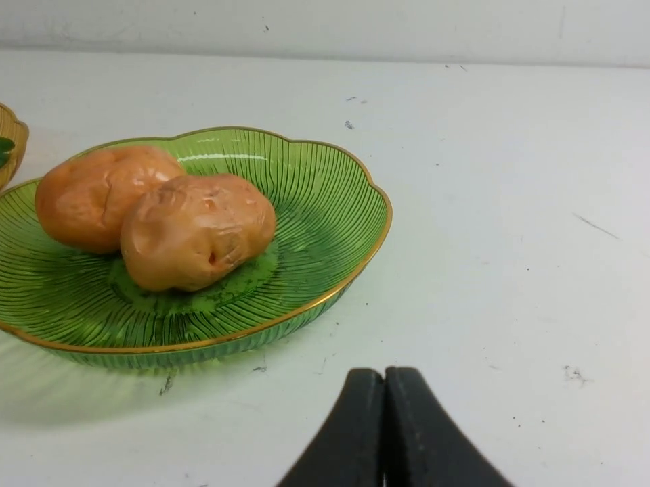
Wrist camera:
<question>Could you tell me how far apart pixel 70,189 and the green plate seen at 323,203 really are? Use inches. No need to be exact. Return JSON.</question>
<answer>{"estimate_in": 6}</answer>
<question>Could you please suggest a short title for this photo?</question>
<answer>Two Potatoes on a Green Plate</answer>
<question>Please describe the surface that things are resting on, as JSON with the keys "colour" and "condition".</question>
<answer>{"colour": "white", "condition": "scuffed and marked"}</answer>
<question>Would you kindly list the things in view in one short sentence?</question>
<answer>There are two brown potato-like items on a green ribbed dish with a gold rim, part of another dish at the left edge, and dark gripper fingers at the bottom.</answer>
<question>Estimate the camera's range to the green plate seen at 323,203. Use inches. No need to be exact. Return JSON.</question>
<answer>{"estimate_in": 17}</answer>
<question>Are the camera and pixel 376,461 less than 2 inches apart? Return JSON.</question>
<answer>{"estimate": false}</answer>
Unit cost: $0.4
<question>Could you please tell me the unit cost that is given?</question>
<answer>$0.4</answer>
